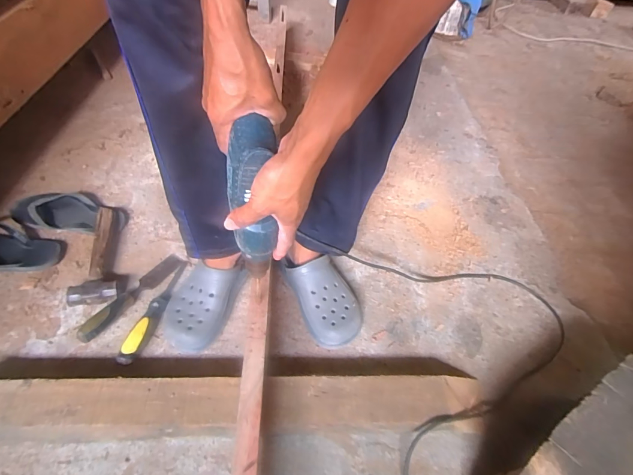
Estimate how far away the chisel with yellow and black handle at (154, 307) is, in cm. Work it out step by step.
Edge pixels: (185, 261), (122, 364)
Actual size ≈ 23.6 cm
Size in pixels = √((185 - 122)² + (364 - 261)²) = 121 px
Focal length ≈ 350 px
Depth = focal length × actual size / size in pixels = 350 × 23.6 / 121 = 68.3 cm
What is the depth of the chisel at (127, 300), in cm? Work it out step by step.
Edge pixels: (78, 339), (179, 257)
Actual size ≈ 25.8 cm
Size in pixels = √((179 - 78)² + (339 - 257)²) = 130 px
Depth = focal length × actual size / size in pixels = 350 × 25.8 / 130 = 69.5 cm
